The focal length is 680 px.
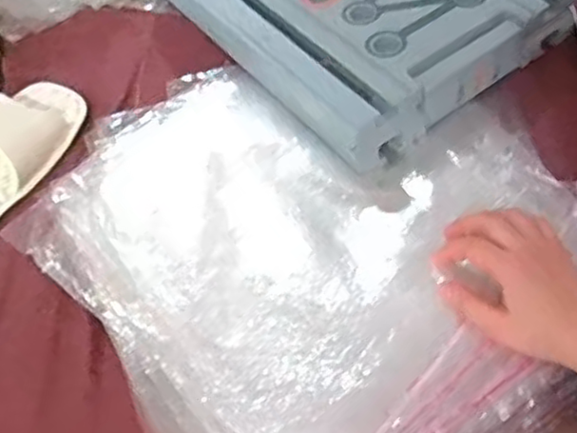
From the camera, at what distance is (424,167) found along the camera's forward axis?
628mm

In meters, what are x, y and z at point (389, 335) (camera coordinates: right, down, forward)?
(0.078, 0.092, 0.520)

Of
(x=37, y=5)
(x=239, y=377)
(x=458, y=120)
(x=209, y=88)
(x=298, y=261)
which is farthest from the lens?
(x=37, y=5)

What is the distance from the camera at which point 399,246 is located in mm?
576

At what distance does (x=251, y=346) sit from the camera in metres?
0.542

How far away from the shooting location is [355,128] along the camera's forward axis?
0.611m

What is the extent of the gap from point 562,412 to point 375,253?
19.9 cm

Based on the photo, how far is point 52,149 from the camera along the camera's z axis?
2.491 ft

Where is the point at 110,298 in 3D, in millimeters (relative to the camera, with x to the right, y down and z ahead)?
(-139, 67, 596)

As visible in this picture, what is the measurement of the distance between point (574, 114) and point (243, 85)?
1.151 feet

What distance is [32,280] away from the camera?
66.3cm

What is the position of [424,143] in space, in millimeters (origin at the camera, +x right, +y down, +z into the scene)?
(131, -71, 645)

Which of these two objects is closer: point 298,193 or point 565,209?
point 565,209

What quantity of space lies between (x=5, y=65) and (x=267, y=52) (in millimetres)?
343

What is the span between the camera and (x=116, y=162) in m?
0.691

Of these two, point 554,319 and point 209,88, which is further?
point 209,88

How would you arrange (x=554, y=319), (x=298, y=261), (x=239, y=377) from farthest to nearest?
(x=298, y=261) > (x=239, y=377) > (x=554, y=319)

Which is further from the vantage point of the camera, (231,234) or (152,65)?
(152,65)

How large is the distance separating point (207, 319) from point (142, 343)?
0.053 m

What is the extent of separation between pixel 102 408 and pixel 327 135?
302 mm

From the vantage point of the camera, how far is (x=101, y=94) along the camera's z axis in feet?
2.667

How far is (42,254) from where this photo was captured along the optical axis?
64.1 centimetres

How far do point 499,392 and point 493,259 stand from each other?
0.102 meters
